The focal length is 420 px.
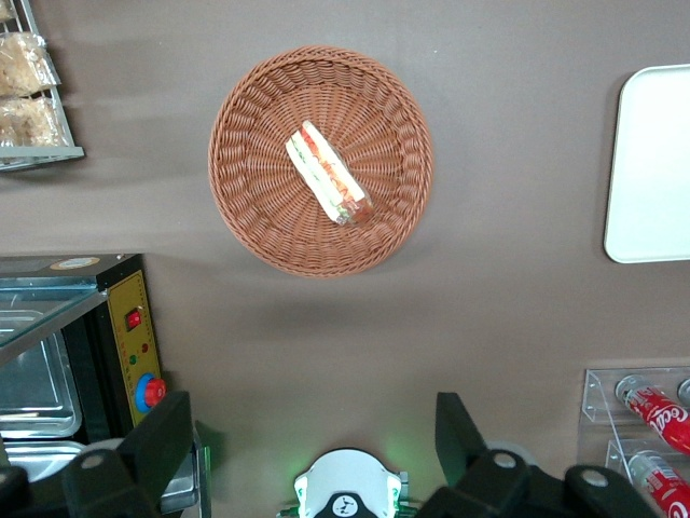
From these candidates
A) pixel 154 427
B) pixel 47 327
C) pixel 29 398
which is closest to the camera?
pixel 154 427

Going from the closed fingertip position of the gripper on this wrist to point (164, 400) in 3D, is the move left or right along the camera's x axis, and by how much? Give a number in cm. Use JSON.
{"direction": "left", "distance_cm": 4.9}

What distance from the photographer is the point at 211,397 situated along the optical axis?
714 mm

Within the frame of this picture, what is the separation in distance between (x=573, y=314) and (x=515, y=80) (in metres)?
0.359

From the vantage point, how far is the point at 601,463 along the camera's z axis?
722 millimetres

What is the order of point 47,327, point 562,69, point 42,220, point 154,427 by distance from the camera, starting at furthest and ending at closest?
point 42,220 > point 562,69 > point 47,327 > point 154,427

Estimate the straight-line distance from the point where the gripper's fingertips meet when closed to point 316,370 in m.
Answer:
0.544

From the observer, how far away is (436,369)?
0.683 m

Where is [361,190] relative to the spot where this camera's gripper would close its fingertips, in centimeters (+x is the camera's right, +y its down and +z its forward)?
(2.8, -14.1, 33.4)

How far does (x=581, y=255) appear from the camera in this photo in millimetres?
621

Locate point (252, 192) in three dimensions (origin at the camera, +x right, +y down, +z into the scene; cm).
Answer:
(-13.7, -10.4, 60.3)

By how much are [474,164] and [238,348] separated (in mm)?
463

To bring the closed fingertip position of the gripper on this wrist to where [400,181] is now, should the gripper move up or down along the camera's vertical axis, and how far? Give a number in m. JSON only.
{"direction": "up", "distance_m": 0.169}

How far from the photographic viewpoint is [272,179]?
598 mm

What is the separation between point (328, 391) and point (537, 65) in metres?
0.575

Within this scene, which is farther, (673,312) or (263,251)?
(673,312)

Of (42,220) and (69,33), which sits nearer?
(69,33)

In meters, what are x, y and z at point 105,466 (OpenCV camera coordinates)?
(-0.060, 0.050, 0.103)

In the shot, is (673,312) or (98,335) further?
(673,312)

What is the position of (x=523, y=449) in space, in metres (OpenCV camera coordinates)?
(0.303, 0.319, 0.719)

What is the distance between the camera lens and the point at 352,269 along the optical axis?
0.587 meters

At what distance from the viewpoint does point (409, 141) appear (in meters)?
0.563

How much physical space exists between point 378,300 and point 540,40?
16.46 inches

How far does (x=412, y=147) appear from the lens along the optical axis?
1.843 ft

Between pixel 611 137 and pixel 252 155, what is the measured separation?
1.636 ft

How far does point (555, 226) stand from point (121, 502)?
0.640 meters

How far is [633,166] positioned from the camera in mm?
580
